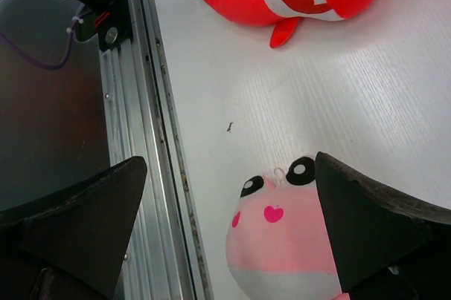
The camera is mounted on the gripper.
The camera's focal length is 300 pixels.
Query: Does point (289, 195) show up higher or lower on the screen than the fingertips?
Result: lower
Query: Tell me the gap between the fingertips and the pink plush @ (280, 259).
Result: 10.4 cm
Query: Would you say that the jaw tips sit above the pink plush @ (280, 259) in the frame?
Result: yes
